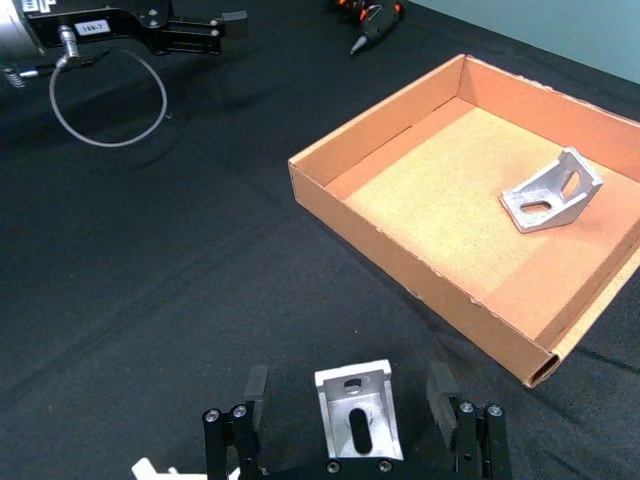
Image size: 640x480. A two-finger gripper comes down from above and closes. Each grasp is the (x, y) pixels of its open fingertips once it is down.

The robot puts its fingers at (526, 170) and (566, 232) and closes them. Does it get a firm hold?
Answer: Yes

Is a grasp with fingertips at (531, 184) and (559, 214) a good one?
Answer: No

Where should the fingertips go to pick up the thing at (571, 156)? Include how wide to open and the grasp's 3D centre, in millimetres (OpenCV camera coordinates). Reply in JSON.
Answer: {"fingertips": [[536, 169], [570, 233]], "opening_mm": 60, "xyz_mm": [160, -29, 269]}

